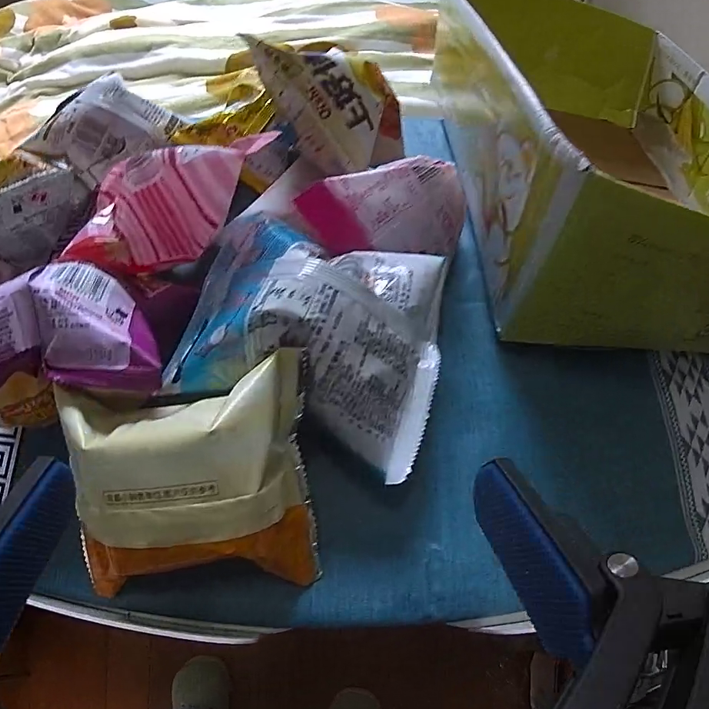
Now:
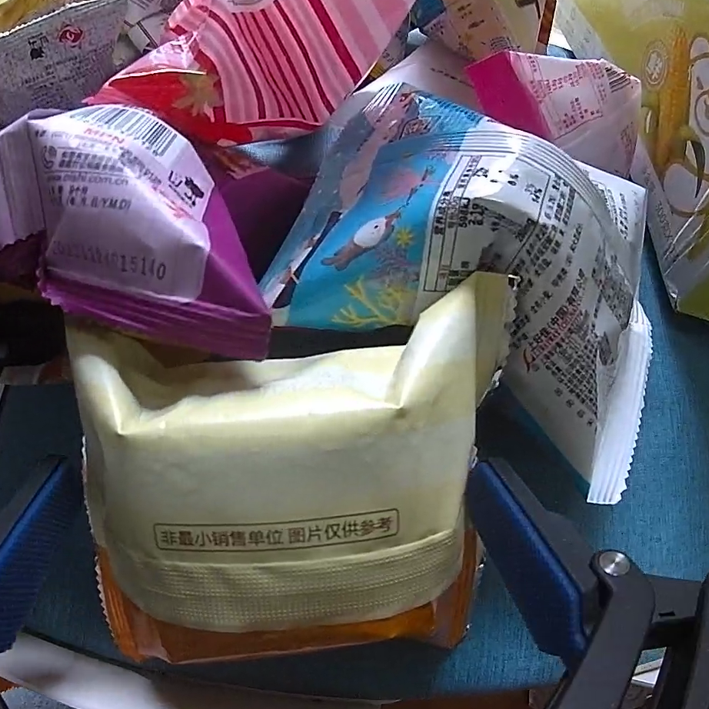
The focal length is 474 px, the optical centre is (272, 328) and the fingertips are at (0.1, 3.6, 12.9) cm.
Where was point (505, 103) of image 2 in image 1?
[324, 218]
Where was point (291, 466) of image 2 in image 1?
[163, 460]
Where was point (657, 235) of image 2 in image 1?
[489, 282]
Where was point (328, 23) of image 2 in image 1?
[190, 194]
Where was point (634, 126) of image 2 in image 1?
[453, 202]
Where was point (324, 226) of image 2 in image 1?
[199, 329]
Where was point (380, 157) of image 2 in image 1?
[233, 279]
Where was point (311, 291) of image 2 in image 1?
[190, 372]
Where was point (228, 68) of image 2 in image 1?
[132, 233]
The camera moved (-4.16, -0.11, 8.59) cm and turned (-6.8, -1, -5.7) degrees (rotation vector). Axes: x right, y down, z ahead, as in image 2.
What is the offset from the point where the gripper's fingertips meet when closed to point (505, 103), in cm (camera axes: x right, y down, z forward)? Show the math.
In image 1: (324, 218)
Lens distortion: too large to triangulate
Depth by eye ≈ 13.3 cm
Right of the camera ≈ 7.9 cm
Down from the camera ≈ -7.6 cm
From the fingertips = (right, down, depth) - fingertips = (7.9, -7.6, 13.3) - (0.1, 3.6, 12.9) = (7.8, -11.2, 0.4) cm
Between the fingers? no
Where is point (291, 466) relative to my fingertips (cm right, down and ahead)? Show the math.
In image 1: (163, 460)
Lens distortion: too large to triangulate
Depth by eye ≈ 8.1 cm
Right of the camera = (x - centre x) * depth / focal length = (291 - 272) * 8.1 / 474 = 0.3 cm
Down from the camera = (y - centre y) * depth / focal length = (466 - 328) * 8.1 / 474 = 2.4 cm
From the fingertips = (right, down, depth) - fingertips = (0.3, 2.4, 8.1) - (0.1, 3.6, 12.9) = (0.2, -1.2, -4.8) cm
Between the fingers? no
